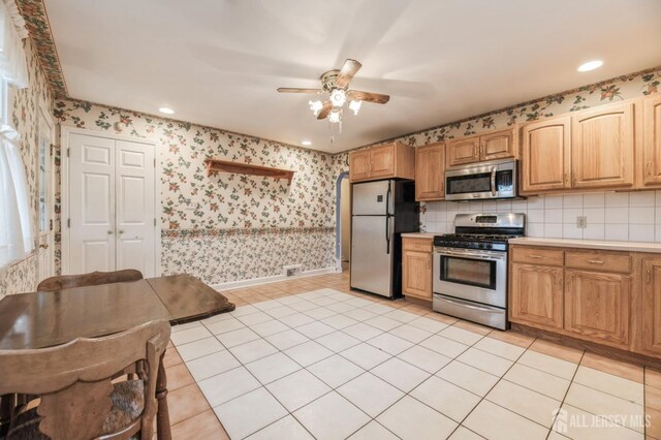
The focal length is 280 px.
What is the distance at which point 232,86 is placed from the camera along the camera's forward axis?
2.86 metres

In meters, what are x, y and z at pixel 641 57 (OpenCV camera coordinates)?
(2.58, -1.35, 2.31)

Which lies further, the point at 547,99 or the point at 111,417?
the point at 547,99

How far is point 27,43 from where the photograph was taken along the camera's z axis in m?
2.06

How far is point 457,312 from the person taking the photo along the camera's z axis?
3191 millimetres

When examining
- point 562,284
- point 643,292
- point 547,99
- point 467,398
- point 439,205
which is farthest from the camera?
point 439,205

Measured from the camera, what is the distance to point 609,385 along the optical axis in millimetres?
1930

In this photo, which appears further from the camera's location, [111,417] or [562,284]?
[562,284]

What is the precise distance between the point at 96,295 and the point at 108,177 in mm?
2632

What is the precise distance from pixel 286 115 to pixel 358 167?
135 cm

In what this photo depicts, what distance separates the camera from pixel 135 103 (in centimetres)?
333

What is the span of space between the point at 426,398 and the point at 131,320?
5.68ft

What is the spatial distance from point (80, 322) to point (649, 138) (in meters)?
3.94

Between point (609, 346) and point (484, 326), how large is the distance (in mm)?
941

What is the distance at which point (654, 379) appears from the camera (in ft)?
6.57

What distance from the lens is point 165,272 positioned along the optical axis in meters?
3.80

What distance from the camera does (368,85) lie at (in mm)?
2830

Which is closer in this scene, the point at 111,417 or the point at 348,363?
the point at 111,417

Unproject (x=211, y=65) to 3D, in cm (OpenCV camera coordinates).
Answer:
(-106, -137, 248)

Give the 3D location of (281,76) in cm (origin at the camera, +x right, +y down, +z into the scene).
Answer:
(-47, -137, 266)

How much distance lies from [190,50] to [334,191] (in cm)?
384

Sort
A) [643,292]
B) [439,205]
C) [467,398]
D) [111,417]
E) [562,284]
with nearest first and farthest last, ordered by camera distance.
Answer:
1. [111,417]
2. [467,398]
3. [643,292]
4. [562,284]
5. [439,205]

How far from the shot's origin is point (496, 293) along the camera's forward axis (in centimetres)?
289
